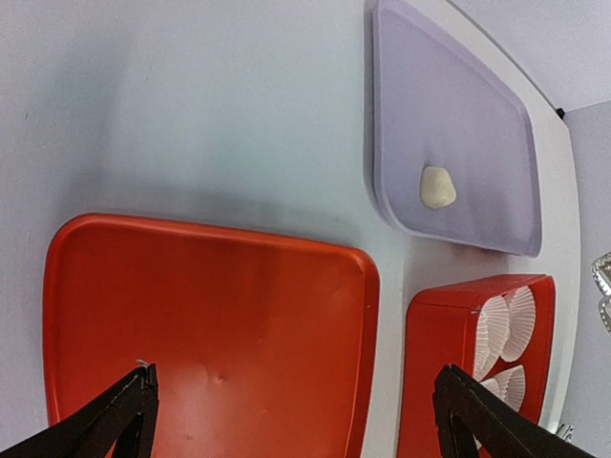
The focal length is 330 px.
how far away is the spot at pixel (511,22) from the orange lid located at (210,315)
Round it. 57 cm
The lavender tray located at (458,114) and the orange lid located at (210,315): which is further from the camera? The lavender tray
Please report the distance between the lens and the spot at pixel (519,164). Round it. 35 cm
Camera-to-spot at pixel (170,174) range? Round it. 15 cm
